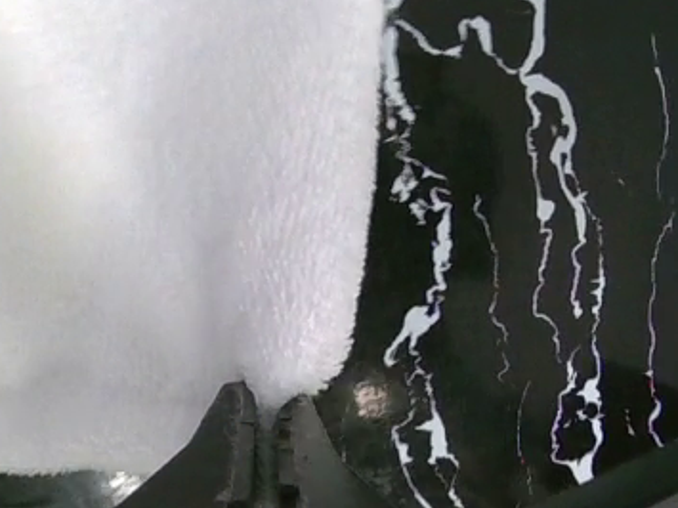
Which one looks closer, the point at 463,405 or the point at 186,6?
the point at 186,6

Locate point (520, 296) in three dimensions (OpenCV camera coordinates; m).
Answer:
(0.058, 0.014, 0.243)

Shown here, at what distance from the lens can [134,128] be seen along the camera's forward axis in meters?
0.164

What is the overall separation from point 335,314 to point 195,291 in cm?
3.8

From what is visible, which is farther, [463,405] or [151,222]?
[463,405]

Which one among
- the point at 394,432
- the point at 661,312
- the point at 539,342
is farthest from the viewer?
the point at 661,312

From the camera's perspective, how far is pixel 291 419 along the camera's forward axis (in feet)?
0.404

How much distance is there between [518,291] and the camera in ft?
0.795

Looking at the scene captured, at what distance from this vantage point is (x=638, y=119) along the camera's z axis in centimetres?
25.7

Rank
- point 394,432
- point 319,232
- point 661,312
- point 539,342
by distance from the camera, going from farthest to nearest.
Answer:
point 661,312 → point 539,342 → point 394,432 → point 319,232

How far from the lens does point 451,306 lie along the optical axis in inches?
9.08

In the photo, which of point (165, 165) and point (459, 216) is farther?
point (459, 216)

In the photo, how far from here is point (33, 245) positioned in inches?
6.38

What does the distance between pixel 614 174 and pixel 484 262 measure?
2.27 inches

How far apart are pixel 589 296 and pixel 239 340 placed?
0.501 ft

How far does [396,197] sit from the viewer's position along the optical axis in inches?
8.51

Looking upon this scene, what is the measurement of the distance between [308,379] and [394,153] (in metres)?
0.095

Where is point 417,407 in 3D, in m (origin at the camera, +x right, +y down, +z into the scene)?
(0.024, 0.048, 0.230)

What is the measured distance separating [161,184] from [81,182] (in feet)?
0.059

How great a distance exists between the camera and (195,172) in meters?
0.162

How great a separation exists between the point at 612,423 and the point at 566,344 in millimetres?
41

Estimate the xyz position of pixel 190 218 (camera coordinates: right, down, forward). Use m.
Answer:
(-0.033, -0.008, 0.163)

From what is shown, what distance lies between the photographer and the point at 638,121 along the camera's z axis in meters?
0.257
